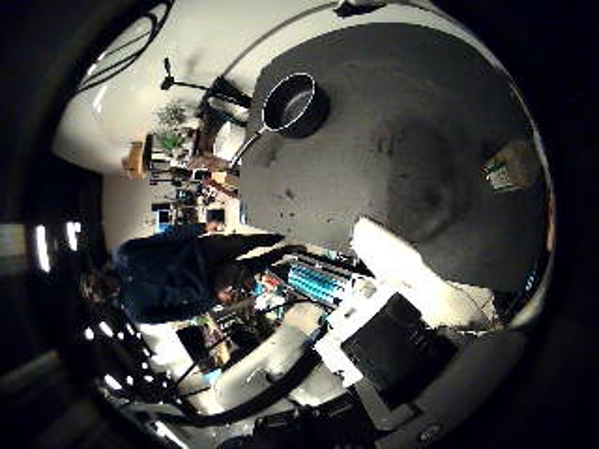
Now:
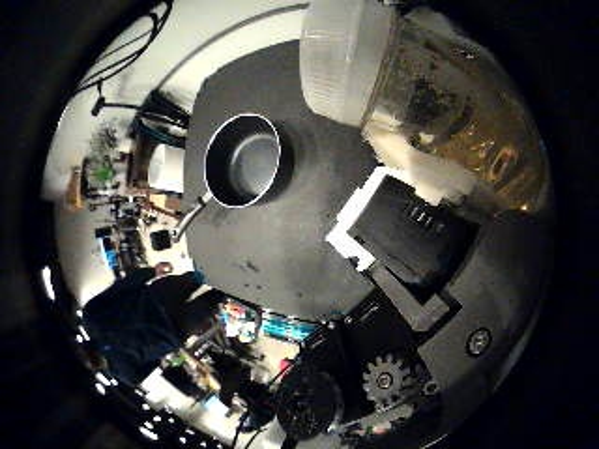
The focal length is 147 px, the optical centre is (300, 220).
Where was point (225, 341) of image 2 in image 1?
[252, 317]
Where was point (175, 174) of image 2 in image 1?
[236, 147]
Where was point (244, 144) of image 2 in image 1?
[295, 100]
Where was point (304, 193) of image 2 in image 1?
[337, 126]
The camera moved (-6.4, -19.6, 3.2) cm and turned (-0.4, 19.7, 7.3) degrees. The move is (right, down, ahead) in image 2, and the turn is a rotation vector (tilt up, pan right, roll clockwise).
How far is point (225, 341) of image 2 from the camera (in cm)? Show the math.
Same point in image 1: (252, 317)
Lens distortion: too large to triangulate
Depth by eye ≈ 186.4 cm
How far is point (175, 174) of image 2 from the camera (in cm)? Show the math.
Same point in image 1: (236, 147)
Lens distortion: too large to triangulate
Depth by eye ≈ 67.4 cm
